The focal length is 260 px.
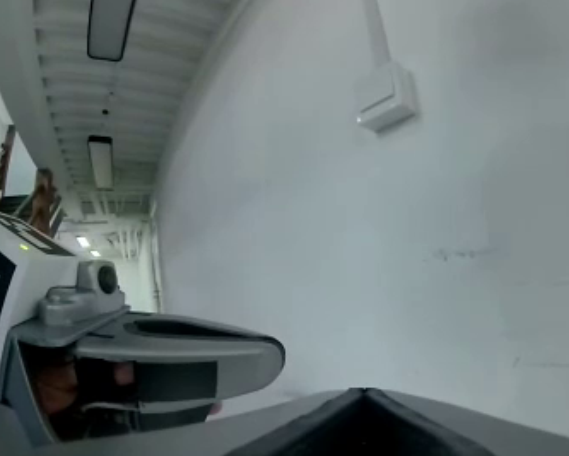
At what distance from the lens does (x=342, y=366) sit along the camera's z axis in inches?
18.09

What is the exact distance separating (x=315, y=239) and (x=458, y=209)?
0.993ft

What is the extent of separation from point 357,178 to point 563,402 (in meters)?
0.443

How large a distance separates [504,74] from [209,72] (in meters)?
1.515

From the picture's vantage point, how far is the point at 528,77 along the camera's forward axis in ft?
0.633

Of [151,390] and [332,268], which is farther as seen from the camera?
[332,268]

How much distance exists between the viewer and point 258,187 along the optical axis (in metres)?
0.758

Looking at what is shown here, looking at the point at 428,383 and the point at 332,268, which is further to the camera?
the point at 332,268

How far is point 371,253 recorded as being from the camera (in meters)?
0.399

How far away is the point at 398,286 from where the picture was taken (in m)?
0.350

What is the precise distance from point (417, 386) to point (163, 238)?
108.28 inches

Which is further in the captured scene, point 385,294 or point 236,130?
point 236,130

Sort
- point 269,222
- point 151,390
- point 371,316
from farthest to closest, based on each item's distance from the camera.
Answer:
point 269,222 → point 371,316 → point 151,390

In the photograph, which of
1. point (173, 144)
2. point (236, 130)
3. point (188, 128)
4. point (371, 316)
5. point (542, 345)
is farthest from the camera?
point (173, 144)

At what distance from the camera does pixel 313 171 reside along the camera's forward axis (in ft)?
1.765

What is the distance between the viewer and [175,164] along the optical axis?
206.1 cm

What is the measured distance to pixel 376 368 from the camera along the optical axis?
383 millimetres

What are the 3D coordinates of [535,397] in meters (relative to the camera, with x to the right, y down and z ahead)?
(0.277, 0.198, 0.164)

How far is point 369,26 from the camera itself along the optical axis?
16.46 inches

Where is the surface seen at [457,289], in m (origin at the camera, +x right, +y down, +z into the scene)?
(0.215, 0.077, 0.270)

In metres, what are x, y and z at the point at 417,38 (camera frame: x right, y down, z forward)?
(0.182, -0.308, 0.328)

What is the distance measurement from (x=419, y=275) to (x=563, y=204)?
207mm

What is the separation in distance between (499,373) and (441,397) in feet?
0.338
